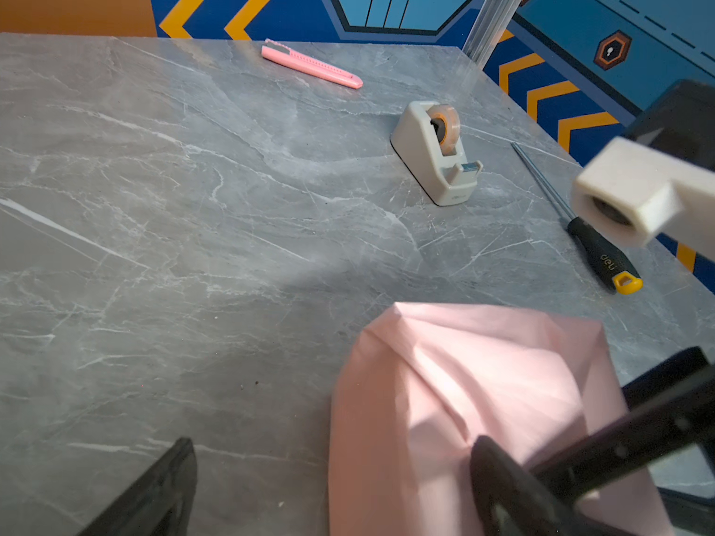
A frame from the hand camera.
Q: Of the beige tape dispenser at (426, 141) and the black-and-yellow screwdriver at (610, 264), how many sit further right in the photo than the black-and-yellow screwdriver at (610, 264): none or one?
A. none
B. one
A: A
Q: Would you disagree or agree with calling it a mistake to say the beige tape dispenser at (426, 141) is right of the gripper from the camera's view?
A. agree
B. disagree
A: B
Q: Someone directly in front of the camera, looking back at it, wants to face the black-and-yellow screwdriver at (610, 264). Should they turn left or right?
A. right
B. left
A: B
